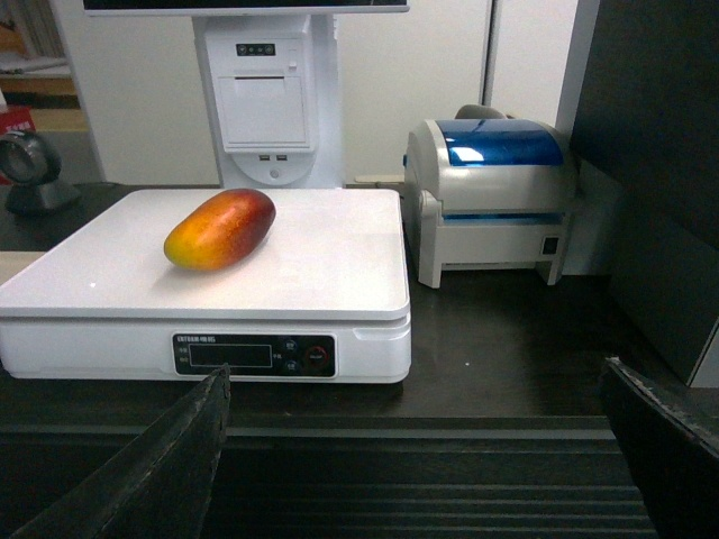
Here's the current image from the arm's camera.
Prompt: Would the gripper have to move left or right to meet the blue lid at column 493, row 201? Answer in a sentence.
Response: For alignment with the blue lid at column 493, row 201, the direction of travel is right.

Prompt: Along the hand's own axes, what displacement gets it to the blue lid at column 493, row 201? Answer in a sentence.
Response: The hand-frame displacement from the fingertips to the blue lid at column 493, row 201 is 124 mm to the right, 107 mm down and 401 mm forward.

